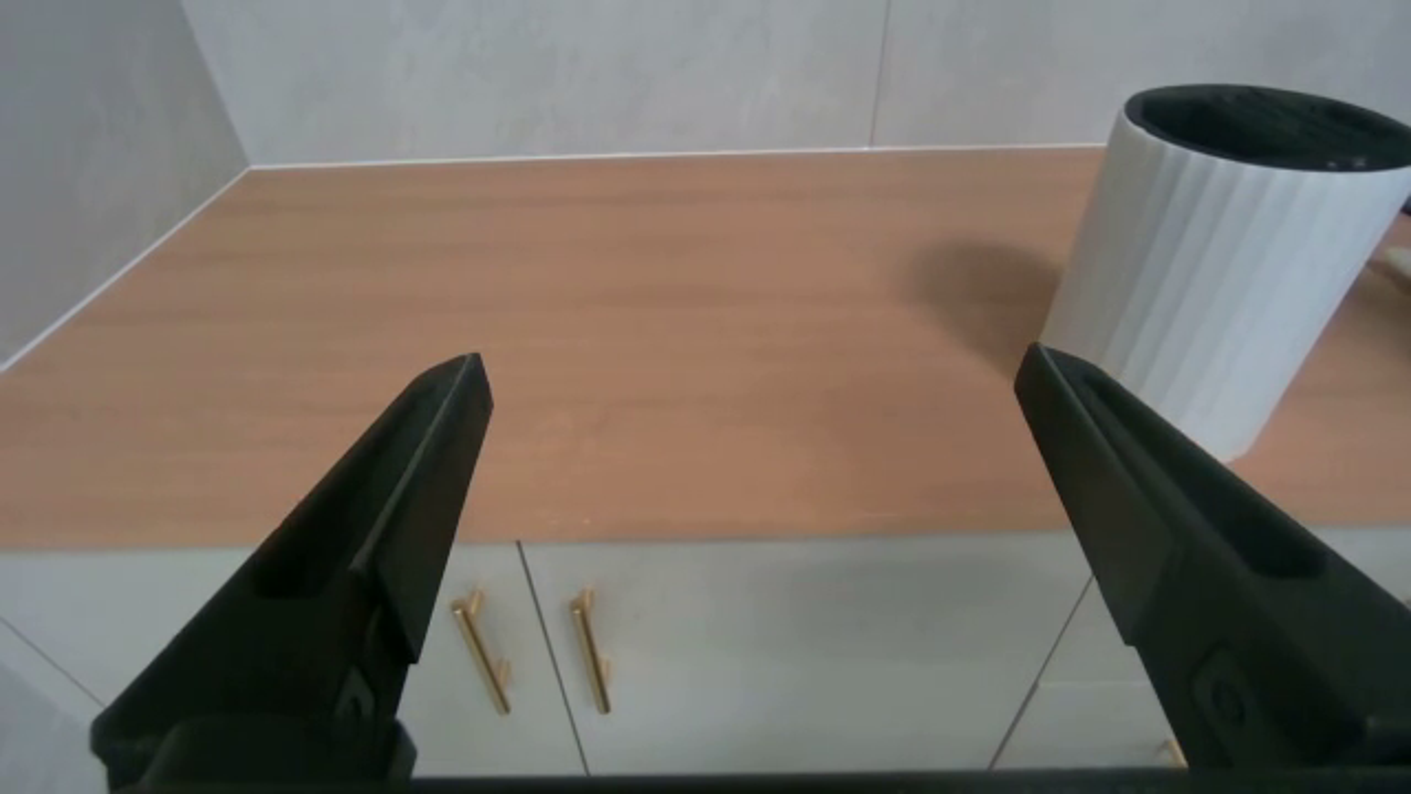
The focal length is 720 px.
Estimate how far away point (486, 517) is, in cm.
44.3
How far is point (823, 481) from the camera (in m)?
0.459
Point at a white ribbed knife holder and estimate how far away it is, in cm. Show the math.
Position in the image: (1213, 265)
Endpoints: (1105, 161), (1336, 307)
Apparent span = √((1336 − 1105)² + (307 − 161)²) = 273 px
Physical span ≈ 15.0 cm
Distance from the camera = focal length × physical span ÷ apparent span = 720 × 15.0 ÷ 273 = 39.6 cm
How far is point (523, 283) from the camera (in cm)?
66.5
